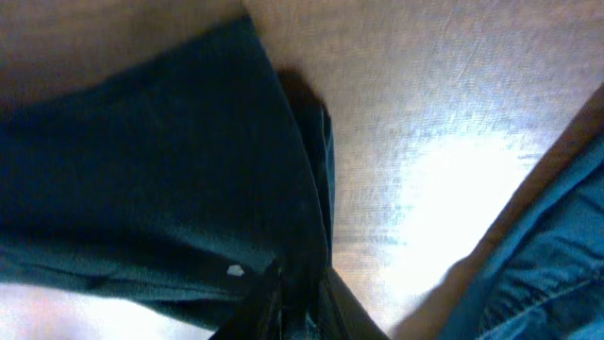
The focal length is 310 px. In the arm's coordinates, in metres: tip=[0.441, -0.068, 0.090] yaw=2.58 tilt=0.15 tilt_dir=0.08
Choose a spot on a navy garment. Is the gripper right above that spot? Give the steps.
Navy garment: pixel (166, 168)
Where the gripper would land: (319, 150)
Error right in the image ~ -0.096 m
Error up in the image ~ -0.019 m
Image right, in the arm's axes = (cos(yaw), sin(yaw)) = (cos(2.58), sin(2.58)) = (-0.846, 0.533)
Image up, in the arm's axes = (-sin(yaw), cos(yaw)) = (-0.533, -0.846)
Move = error right * image right + error up * image up = -0.096 * (-0.846, 0.533) + (-0.019) * (-0.533, -0.846) = (0.091, -0.035) m
Goal = tip + move = (0.441, -0.068) + (0.091, -0.035) = (0.532, -0.103) m
Distance to move = sqrt(0.091**2 + (-0.035)**2) = 0.097 m
Lined up (within 0.02 m)? 0.097 >= 0.02, so no
